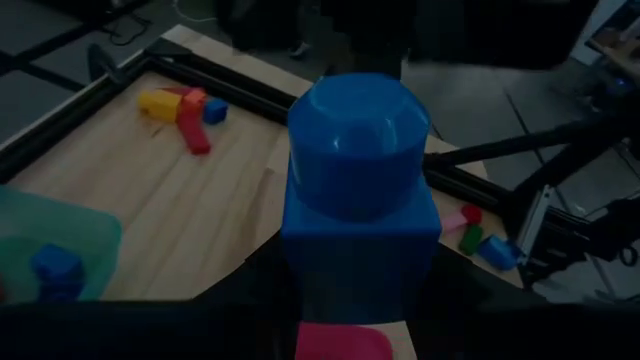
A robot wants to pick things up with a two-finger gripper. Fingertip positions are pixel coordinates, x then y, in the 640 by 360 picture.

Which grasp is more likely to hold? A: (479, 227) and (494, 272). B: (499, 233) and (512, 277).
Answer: B

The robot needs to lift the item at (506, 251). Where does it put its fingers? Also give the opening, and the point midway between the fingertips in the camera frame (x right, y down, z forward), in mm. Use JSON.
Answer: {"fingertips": [[487, 231], [513, 274]], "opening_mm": 82, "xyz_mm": [306, 119, 553]}

